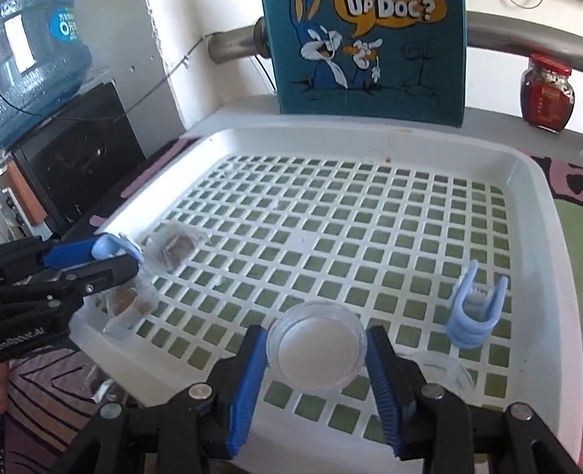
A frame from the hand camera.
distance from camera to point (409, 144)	9.1 inches
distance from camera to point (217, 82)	20.3 inches
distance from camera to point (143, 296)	6.6 inches
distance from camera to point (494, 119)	12.6 inches
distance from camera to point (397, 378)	3.0 inches
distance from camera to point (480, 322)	4.3 inches
